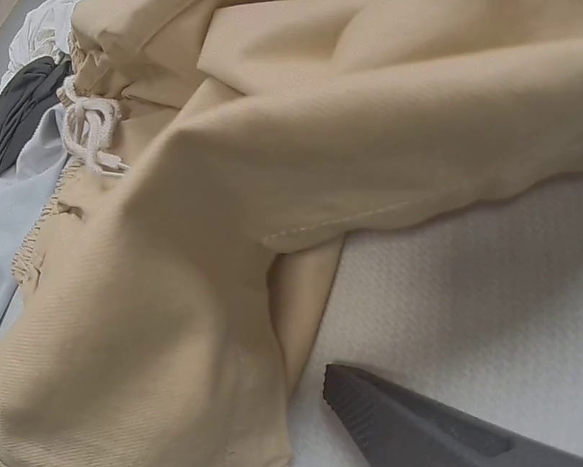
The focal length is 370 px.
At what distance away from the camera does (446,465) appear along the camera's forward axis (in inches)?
2.50

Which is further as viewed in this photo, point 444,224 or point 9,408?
point 444,224

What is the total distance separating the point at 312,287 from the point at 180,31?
10.0cm

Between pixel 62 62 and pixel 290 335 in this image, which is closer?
pixel 290 335

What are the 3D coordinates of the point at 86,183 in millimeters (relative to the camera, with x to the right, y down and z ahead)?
(-118, -28, 193)

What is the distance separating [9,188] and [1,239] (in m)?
0.050

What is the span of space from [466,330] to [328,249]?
1.72 inches

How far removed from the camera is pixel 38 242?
198mm

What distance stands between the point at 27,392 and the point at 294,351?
73mm

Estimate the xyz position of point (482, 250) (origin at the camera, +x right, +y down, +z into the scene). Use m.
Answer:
(0.050, 0.005, 0.099)

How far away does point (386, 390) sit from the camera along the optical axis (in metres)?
0.082

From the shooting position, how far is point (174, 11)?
0.384ft

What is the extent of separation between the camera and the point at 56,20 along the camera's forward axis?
35.0 centimetres

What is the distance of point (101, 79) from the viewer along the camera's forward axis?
189 millimetres

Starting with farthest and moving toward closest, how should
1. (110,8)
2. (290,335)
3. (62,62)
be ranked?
(62,62), (110,8), (290,335)

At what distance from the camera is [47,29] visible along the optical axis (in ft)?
1.147

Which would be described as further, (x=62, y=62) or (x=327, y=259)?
(x=62, y=62)

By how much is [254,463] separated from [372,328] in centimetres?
4.7

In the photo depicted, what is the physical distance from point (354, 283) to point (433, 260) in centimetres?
2.3

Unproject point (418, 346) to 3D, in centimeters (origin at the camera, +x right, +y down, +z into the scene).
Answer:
(3.3, 2.9, 9.9)

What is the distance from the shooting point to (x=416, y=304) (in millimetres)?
103

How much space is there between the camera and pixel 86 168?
0.198 meters

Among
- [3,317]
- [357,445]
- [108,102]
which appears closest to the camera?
[357,445]
